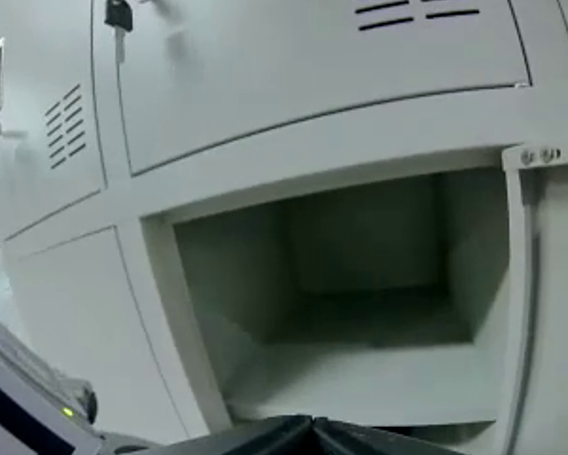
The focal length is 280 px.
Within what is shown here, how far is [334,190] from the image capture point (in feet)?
1.79

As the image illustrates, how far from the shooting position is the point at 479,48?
117 mm

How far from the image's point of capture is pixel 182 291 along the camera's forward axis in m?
0.23

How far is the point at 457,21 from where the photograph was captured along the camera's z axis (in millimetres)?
119

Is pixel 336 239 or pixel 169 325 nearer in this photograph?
pixel 169 325

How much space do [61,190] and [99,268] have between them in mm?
85

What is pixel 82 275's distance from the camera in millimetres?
245

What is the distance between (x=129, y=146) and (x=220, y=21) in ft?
0.35

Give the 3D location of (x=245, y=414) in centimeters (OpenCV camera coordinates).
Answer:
(-4.6, 19.8, 26.8)

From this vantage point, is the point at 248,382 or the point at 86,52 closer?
the point at 86,52

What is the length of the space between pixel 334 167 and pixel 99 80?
0.672 ft

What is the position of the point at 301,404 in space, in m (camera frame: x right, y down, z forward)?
(0.015, 0.175, 0.251)

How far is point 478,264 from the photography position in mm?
258

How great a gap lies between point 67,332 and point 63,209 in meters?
0.14

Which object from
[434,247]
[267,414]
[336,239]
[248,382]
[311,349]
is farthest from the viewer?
[336,239]

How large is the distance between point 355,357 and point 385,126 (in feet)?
0.91

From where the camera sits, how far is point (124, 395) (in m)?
0.26

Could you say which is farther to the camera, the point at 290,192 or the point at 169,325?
the point at 169,325

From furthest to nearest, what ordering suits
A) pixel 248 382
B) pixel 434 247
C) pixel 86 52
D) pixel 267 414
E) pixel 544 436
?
1. pixel 434 247
2. pixel 248 382
3. pixel 267 414
4. pixel 86 52
5. pixel 544 436

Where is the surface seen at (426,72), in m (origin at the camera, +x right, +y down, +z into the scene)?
(0.070, -0.081, 0.129)

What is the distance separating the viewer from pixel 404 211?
1.637 feet

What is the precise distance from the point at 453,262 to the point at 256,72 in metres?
0.38

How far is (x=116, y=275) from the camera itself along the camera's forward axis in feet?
0.74
